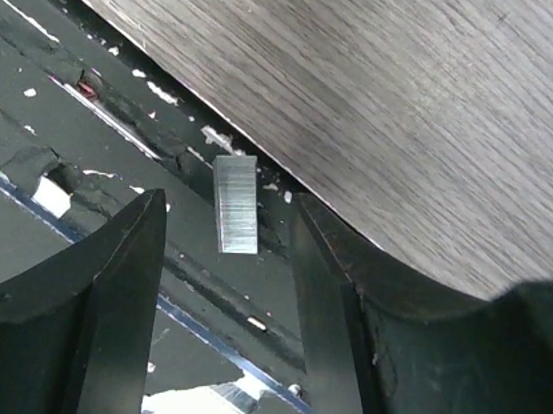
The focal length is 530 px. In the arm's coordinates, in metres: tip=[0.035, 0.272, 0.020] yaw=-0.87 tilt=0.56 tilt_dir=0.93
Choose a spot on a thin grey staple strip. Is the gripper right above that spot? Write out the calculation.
Thin grey staple strip: pixel (233, 169)
Spot straight below the gripper: (231, 191)
Gap right in the image ≈ 0.002 m
Gap up in the image ≈ 0.007 m
Image right, in the arm's axes = (cos(yaw), sin(yaw)) = (cos(-0.87), sin(-0.87)) = (0.645, -0.764)
Image up, in the arm's axes = (-sin(yaw), cos(yaw)) = (0.764, 0.645)
Move = gap right × image right + gap up × image up = 0.002 × (0.645, -0.764) + 0.007 × (0.764, 0.645) = (0.007, 0.003) m
Target = tip + move = (0.035, 0.272) + (0.007, 0.003) = (0.042, 0.275) m
Distance to move = √(0.007² + 0.003²) = 0.008 m
Lined up (within 0.02 m)? 0.008 < 0.02, so yes
